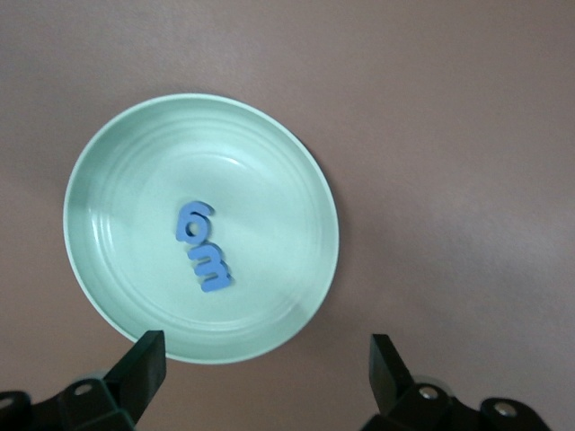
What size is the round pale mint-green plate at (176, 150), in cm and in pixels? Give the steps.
Real size ~ 19.8 cm
Opposite edges: (64, 228), (337, 228)
Size in pixels = 337 - 64 = 273 px
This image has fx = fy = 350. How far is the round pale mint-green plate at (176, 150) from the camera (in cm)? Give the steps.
Distance = focal length * real size / size in pixels = 350 * 19.8 / 273 = 25.4 cm
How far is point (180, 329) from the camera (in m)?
0.28
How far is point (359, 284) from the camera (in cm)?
27.8
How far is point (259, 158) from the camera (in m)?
0.26
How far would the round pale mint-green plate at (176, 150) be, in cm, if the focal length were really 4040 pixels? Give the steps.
Distance = focal length * real size / size in pixels = 4040 * 19.8 / 273 = 293.0 cm
